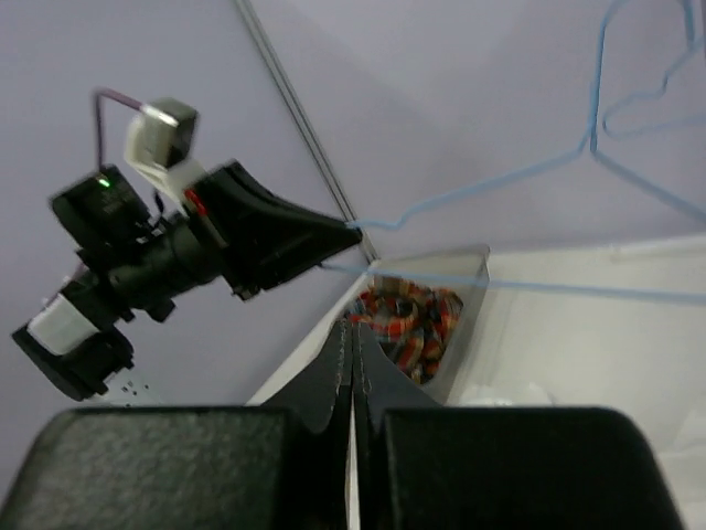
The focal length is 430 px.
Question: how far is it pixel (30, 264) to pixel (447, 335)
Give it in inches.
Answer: 29.6 inches

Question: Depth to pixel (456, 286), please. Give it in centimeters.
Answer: 101.8 centimeters

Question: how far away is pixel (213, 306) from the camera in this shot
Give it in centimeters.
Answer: 99.5 centimeters

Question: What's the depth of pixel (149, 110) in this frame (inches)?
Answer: 11.5 inches

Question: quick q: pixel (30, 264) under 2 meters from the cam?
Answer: yes

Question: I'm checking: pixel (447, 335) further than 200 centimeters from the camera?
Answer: no

